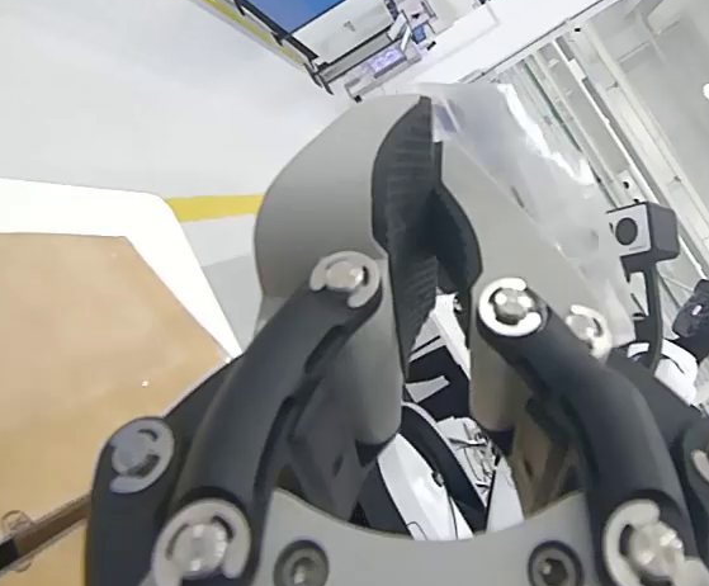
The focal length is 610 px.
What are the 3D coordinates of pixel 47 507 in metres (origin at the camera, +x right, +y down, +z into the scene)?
(-0.096, 0.066, 0.220)

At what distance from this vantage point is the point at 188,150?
240.2cm

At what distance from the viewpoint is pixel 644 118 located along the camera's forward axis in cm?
900.6

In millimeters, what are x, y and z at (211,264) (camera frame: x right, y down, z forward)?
(-474, -101, 2126)

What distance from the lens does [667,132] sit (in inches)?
344.52

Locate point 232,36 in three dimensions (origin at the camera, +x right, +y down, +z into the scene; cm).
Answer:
(-82.8, -168.5, 387.7)

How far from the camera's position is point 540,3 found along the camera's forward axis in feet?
21.894

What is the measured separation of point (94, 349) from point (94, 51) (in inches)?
84.79

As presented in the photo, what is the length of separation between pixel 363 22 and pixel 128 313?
581.9cm

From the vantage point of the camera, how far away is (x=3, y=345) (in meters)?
0.245

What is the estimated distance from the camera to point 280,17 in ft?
15.163

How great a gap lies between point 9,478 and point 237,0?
174.38 inches

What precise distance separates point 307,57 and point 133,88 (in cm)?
380.7

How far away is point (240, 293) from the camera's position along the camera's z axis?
7.314ft

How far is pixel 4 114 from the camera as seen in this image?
153.0 centimetres

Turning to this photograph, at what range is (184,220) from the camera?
6.956 ft
